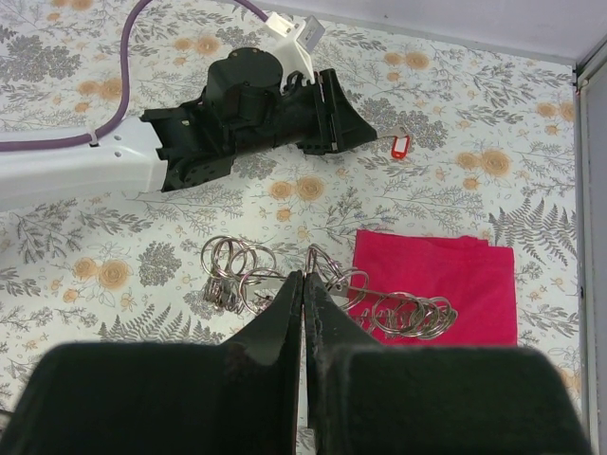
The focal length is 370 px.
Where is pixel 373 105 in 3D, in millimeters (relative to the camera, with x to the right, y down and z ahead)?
(106, -201, 589)

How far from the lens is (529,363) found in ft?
0.109

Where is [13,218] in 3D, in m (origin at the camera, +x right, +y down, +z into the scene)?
(-0.412, -0.019, 0.515)

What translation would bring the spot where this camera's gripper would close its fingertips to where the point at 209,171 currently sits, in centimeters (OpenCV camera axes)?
(-10.6, -8.5, 25.7)

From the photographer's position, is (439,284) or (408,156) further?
(408,156)

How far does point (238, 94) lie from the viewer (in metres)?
0.359

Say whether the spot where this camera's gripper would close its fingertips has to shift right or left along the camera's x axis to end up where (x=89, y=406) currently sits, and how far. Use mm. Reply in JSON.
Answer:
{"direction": "left", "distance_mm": 18}

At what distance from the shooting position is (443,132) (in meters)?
0.572

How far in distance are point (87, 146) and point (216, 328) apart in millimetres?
253

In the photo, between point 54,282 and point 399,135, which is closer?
point 54,282

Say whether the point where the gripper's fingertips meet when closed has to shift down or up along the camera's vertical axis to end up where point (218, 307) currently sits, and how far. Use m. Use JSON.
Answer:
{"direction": "down", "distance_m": 0.078}

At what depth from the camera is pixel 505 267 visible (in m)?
0.468

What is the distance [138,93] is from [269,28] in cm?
27.8

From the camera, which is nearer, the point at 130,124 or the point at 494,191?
the point at 130,124

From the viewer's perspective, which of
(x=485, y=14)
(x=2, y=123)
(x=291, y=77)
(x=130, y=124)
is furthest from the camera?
(x=485, y=14)

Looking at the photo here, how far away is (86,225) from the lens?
512mm

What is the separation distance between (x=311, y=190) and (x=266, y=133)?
13.2cm

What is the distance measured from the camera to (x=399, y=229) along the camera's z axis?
0.512 m

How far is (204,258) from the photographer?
19.53 inches

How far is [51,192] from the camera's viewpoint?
12.79 inches

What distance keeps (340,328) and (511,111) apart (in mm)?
631

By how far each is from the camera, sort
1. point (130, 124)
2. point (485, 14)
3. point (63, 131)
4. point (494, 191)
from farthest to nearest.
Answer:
1. point (485, 14)
2. point (494, 191)
3. point (130, 124)
4. point (63, 131)

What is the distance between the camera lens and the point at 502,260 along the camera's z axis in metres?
0.473

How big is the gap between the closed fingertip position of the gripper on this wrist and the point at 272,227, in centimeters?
36.7

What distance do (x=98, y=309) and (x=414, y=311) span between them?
1.309 ft

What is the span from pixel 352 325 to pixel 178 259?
0.443 m

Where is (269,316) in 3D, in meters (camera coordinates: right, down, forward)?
(-0.010, 0.022, 0.097)
